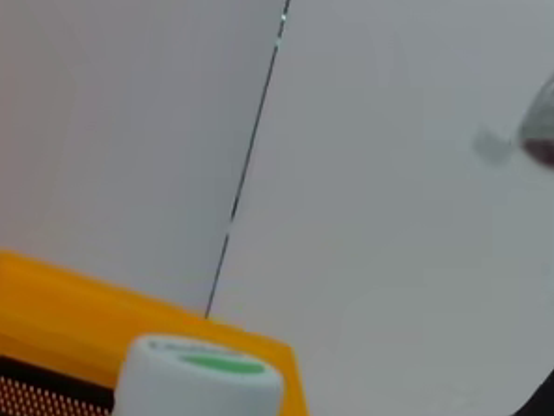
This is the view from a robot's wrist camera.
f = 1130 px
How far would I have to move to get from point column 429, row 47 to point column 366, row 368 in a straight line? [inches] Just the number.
10.2

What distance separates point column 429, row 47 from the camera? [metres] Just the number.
0.897

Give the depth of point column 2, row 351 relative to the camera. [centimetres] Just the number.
50.3

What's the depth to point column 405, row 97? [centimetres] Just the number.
90.3

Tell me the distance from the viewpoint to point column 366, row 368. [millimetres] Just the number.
905

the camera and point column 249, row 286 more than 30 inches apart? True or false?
true

